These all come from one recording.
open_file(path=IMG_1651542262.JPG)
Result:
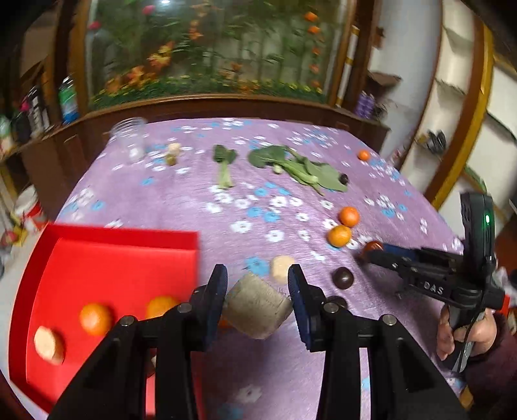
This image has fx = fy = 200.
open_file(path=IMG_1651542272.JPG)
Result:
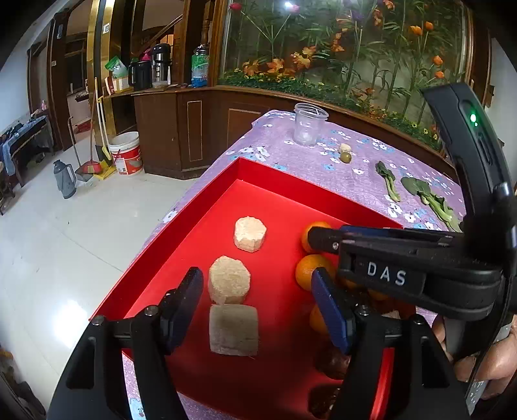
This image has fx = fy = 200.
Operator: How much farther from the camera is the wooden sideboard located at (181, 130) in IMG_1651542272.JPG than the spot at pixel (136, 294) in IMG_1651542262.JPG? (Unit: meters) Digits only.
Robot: 1.068
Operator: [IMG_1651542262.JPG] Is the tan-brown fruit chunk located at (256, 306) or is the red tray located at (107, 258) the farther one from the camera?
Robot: red tray
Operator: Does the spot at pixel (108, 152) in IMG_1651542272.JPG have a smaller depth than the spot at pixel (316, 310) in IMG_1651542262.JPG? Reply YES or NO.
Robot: NO
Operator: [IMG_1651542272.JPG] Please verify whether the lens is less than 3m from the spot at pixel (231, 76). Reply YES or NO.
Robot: YES
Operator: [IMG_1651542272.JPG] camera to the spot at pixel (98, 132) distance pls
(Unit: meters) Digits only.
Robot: 1.318
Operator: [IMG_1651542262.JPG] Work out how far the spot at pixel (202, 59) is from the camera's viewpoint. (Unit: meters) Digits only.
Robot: 0.902
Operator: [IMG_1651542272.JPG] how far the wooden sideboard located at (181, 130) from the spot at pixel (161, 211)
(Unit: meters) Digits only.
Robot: 0.593
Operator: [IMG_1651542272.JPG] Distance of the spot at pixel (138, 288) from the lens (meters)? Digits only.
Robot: 0.128
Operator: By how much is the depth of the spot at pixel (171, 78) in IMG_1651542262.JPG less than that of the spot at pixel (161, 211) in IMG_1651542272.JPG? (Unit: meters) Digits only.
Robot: 0.318
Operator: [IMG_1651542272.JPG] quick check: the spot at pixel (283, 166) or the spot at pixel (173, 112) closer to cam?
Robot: spot at pixel (283, 166)
